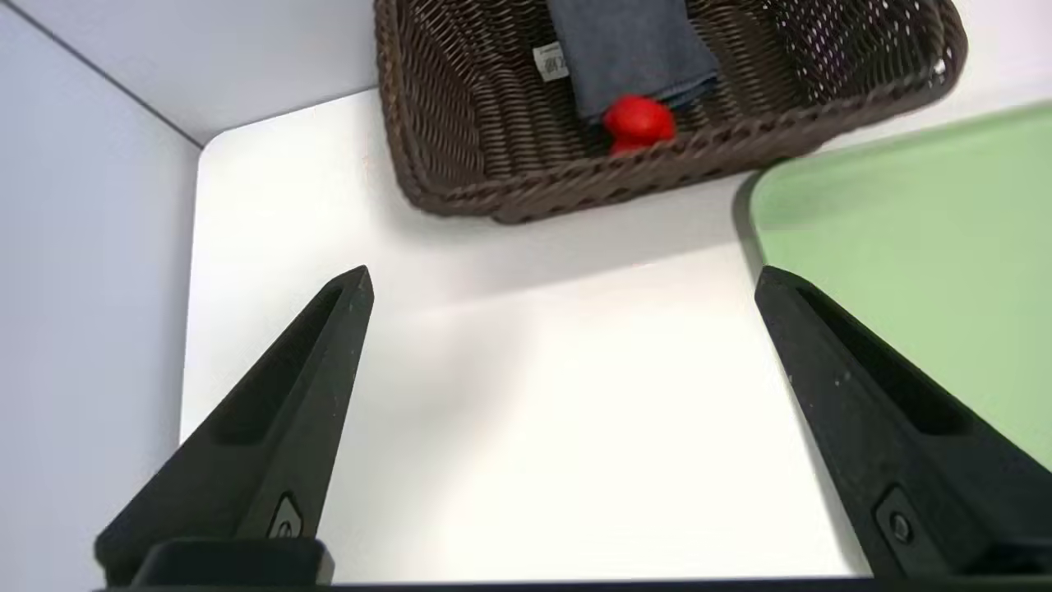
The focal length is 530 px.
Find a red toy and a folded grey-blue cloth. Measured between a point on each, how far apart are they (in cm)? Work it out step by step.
Red toy: at (638, 122), depth: about 32.6 cm
Folded grey-blue cloth: at (628, 49), depth: about 33.7 cm
Gap in the image plane: about 5.1 cm
Depth gap = 33.7 - 32.6 = 1.1 cm
Distance = sqrt(gap in the image plane^2 + depth gap^2) = sqrt(5.1^2 + 1.1^2) = 5.2 cm
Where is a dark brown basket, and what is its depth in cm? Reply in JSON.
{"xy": [575, 178], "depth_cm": 27.8}
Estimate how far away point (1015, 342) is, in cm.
29.6
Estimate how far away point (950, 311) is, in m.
0.31
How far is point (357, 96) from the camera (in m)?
0.46
